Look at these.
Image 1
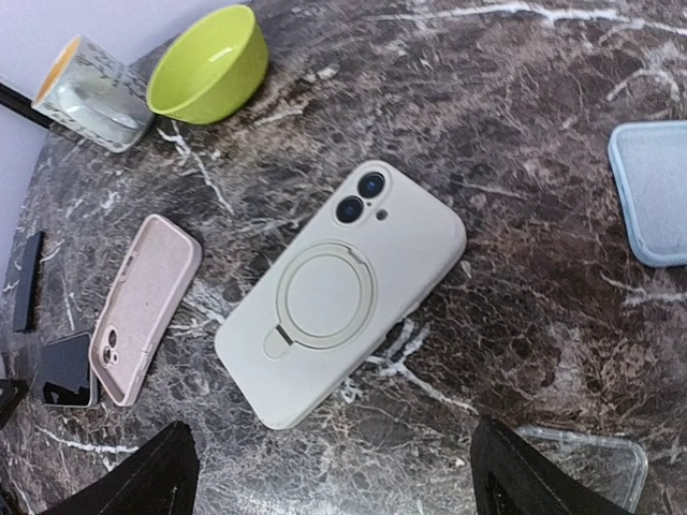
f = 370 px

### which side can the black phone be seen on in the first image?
left

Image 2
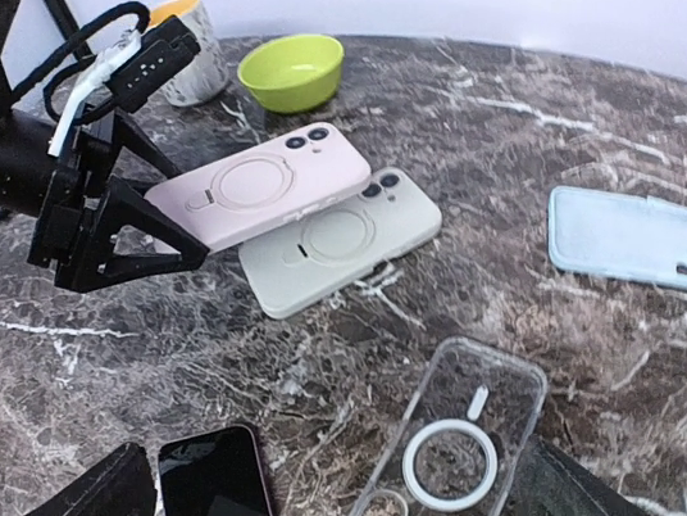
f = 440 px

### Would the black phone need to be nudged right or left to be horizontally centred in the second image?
right

